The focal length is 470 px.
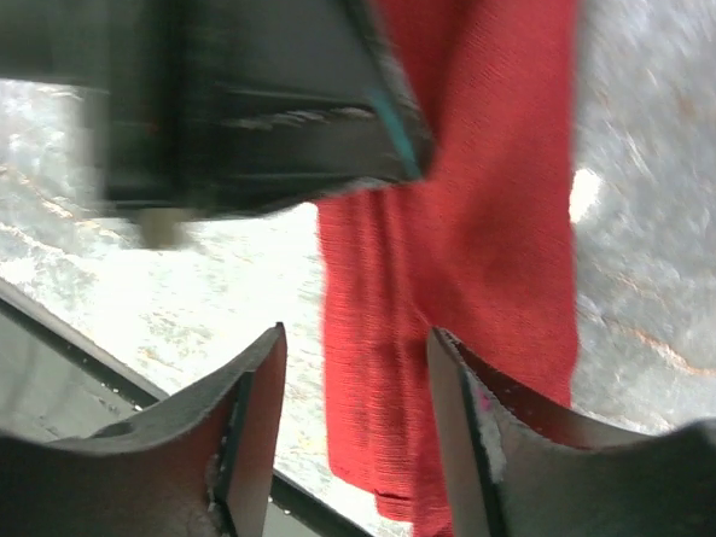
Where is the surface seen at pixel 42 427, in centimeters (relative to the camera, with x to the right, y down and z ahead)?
(-20.1, 10.2, 29.9)

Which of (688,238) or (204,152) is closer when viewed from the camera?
(204,152)

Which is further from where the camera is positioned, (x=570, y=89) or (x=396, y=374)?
(x=396, y=374)

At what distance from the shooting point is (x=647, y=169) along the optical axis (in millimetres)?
150

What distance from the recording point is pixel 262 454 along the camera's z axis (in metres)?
0.112

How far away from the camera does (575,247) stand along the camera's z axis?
0.165 m

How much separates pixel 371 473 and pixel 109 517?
0.176 metres

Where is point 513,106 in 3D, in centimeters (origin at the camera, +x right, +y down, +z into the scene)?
(5.0, -5.2, 15.1)

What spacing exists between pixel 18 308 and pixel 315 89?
0.831 ft

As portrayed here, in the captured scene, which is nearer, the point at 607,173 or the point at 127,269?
the point at 607,173

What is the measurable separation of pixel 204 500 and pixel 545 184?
0.138 m

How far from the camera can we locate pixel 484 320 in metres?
0.178

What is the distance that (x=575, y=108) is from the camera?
5.91 inches

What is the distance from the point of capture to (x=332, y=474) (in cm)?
24.0

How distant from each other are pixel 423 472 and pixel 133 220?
0.166 metres

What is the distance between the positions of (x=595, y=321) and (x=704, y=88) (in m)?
0.082

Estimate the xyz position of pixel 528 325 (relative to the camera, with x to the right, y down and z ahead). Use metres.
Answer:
(0.063, 0.021, 0.174)

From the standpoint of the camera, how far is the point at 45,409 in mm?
293

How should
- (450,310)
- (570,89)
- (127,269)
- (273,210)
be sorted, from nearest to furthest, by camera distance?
(273,210), (570,89), (450,310), (127,269)

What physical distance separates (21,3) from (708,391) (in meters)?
0.218

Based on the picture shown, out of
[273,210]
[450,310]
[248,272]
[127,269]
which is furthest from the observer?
[127,269]

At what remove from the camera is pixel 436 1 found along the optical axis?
149 mm

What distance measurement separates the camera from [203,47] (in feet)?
0.274
